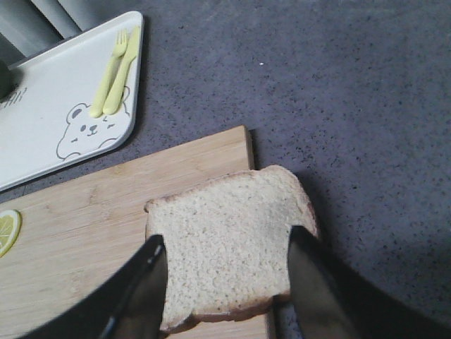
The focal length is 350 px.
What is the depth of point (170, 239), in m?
0.279
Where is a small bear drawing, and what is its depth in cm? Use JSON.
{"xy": [87, 133], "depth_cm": 44.9}
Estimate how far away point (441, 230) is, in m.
0.234
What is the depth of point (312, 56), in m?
0.363
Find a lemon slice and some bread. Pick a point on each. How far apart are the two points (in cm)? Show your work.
Lemon slice: at (11, 233), depth ≈ 38.4 cm
Bread: at (224, 229), depth ≈ 26.4 cm
Gap across the image ≈ 23.5 cm
Depth gap = 38.4 − 26.4 = 12.0 cm
Straight-line distance = √(gap across the image² + depth gap²) = √(23.5² + 12.0²) = 26.4 cm
